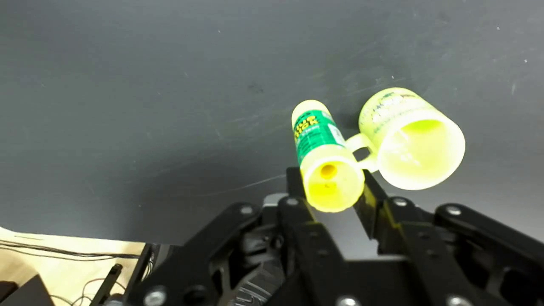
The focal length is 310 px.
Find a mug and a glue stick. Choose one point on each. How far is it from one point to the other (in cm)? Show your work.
Mug: pixel (412, 138), depth: about 39.1 cm
Glue stick: pixel (333, 177), depth: about 16.8 cm
Gap across the image: about 14.6 cm
Depth gap = 39.1 - 16.8 = 22.3 cm
Distance = sqrt(gap across the image^2 + depth gap^2) = sqrt(14.6^2 + 22.3^2) = 26.7 cm
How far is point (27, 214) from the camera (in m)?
0.498
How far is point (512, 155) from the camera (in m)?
0.428
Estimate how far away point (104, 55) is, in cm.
37.4
